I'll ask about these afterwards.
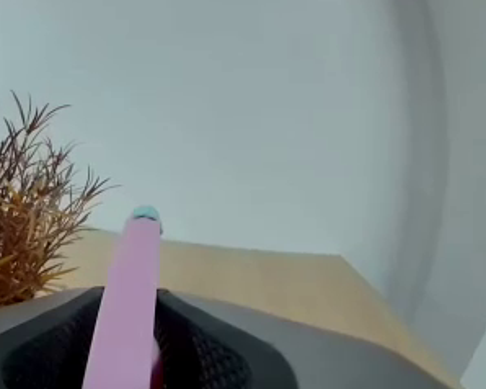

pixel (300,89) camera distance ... 64 centimetres
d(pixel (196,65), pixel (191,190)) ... 33 centimetres
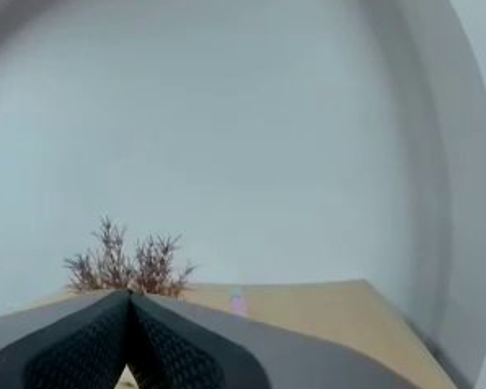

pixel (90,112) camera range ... 98 centimetres
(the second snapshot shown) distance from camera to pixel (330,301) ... 74 centimetres
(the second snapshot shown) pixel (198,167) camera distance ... 93 centimetres
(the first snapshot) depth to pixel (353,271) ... 61 centimetres
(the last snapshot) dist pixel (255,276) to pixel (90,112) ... 103 centimetres
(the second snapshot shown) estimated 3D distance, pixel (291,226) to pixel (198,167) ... 39 centimetres
